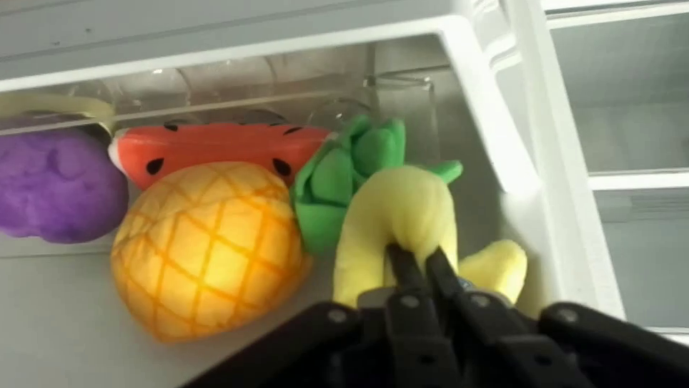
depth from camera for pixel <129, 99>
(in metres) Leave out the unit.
0.299
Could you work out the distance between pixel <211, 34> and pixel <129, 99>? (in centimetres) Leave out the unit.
11.3
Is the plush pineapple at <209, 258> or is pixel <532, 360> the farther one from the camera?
plush pineapple at <209, 258>
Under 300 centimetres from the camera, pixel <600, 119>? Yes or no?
Yes
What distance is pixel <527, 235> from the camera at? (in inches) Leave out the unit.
8.7
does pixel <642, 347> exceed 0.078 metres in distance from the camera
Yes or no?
Yes
